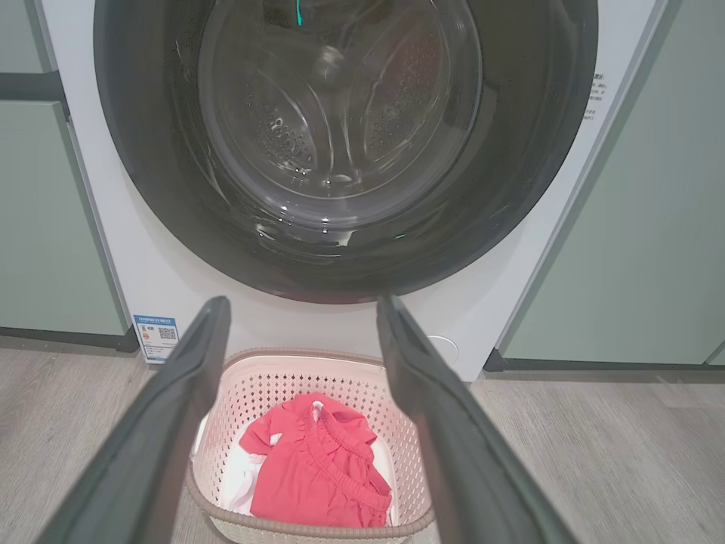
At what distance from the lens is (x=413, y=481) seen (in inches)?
19.38

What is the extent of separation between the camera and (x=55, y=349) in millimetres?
668

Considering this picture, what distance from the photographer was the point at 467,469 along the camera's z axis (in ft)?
0.196

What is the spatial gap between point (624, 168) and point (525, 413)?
45.2cm

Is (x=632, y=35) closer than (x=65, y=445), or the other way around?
(x=632, y=35)

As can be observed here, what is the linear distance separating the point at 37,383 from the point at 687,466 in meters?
1.178

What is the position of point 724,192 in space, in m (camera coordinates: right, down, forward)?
(0.487, -0.107, 0.542)

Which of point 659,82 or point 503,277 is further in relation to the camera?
point 503,277

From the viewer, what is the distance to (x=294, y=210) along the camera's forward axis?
20.11 inches

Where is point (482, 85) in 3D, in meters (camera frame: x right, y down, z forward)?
(0.124, -0.193, 0.407)

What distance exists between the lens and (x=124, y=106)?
0.359 m

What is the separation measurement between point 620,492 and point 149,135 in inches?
33.44

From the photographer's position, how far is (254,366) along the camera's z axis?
54.4cm

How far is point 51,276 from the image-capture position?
1.714ft

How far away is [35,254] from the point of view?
0.496 m

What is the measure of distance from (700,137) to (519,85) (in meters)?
0.274

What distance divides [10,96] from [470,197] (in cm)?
55.9

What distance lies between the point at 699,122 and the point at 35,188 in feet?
2.765

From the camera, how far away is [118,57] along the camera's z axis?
33.5 cm

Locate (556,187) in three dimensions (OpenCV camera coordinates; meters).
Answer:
(0.239, -0.106, 0.496)
